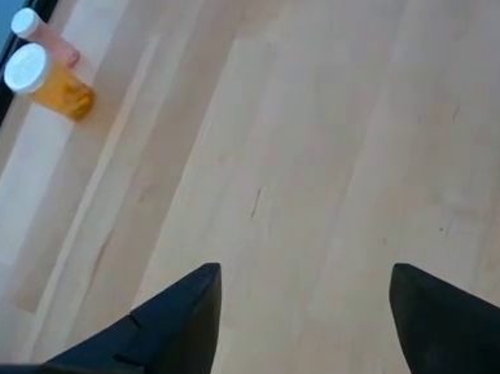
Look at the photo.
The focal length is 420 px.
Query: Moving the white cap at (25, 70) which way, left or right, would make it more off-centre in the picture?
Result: Left.
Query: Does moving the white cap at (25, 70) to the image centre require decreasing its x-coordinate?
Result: No.
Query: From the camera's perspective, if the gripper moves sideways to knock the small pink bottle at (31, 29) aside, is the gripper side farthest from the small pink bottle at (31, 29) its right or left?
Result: Right.
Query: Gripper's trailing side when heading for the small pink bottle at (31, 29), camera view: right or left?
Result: Right.
